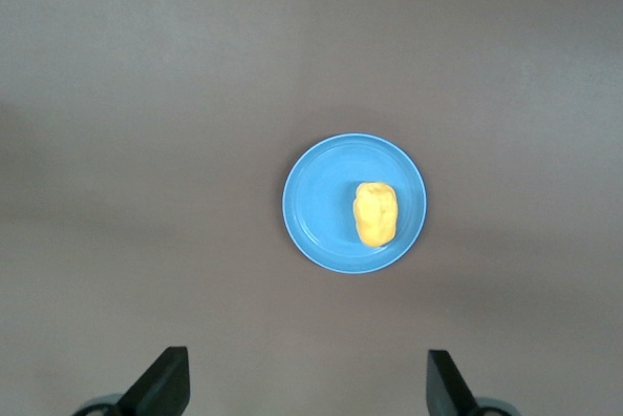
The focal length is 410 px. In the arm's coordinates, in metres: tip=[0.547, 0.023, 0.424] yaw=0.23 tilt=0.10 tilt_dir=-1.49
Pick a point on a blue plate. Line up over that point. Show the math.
Blue plate: pixel (325, 178)
Spot straight below the gripper: (331, 190)
Error right in the picture ≈ -0.008 m
Error up in the picture ≈ 0.018 m
Picture right, in the arm's axes = (cos(yaw), sin(yaw)) = (cos(0.23), sin(0.23)) = (0.974, 0.228)
Picture up, in the arm's axes = (-sin(yaw), cos(yaw)) = (-0.228, 0.974)
Move = error right × picture right + error up × picture up = -0.008 × (0.974, 0.228) + 0.018 × (-0.228, 0.974) = (-0.012, 0.016) m
New position = tip + move = (0.547, 0.023) + (-0.012, 0.016) = (0.535, 0.039) m
Distance to move = √((-0.012)² + 0.016²) = 0.02000 m
Lined up already (within 0.02 m)? 0.02000 ≥ 0.02, so no
